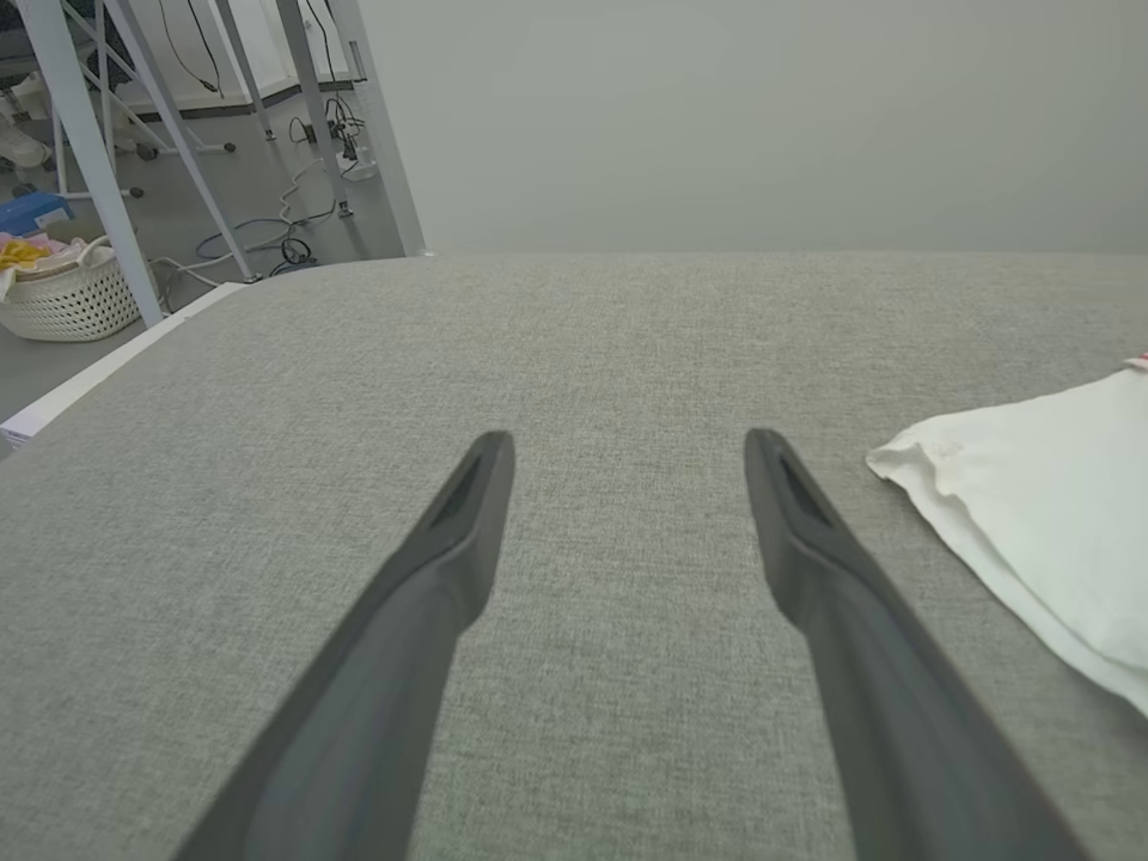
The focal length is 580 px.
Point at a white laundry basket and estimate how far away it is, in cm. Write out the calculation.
Location: (71, 303)
Opposite edges: (45, 273), (75, 341)
Apparent span = √((75 − 45)² + (341 − 273)²) = 74 px
Actual span ≈ 13.1 cm
Depth = focal length × actual span / apparent span = 580 × 13.1 / 74 = 102.7 cm
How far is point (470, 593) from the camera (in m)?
0.082
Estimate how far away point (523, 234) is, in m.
0.638
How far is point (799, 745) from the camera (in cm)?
13.6
